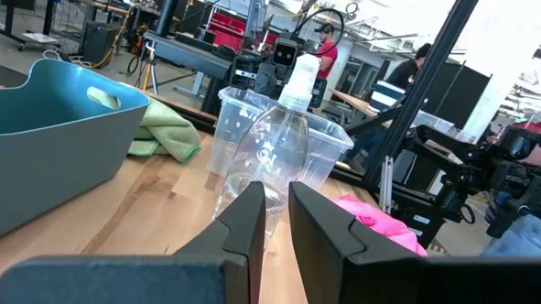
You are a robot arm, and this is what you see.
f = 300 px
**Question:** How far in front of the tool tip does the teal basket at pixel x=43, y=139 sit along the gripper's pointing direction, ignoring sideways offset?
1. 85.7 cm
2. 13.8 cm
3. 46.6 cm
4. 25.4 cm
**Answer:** 2

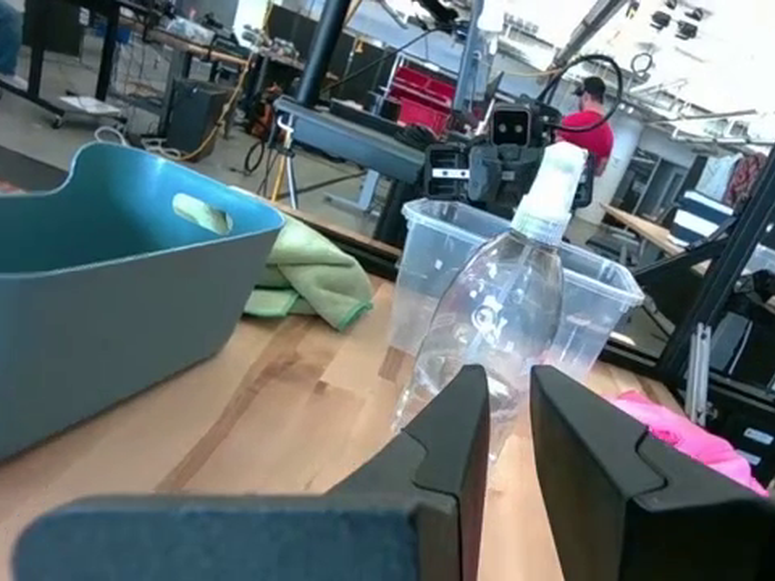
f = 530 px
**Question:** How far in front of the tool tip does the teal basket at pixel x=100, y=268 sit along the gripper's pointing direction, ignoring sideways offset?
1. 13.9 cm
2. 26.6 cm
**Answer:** 1

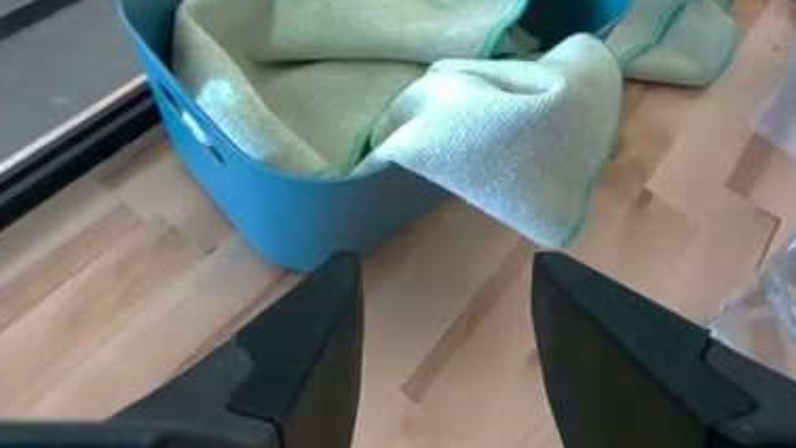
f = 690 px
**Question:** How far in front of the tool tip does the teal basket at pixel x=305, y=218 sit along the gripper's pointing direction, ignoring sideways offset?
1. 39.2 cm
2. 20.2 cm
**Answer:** 2

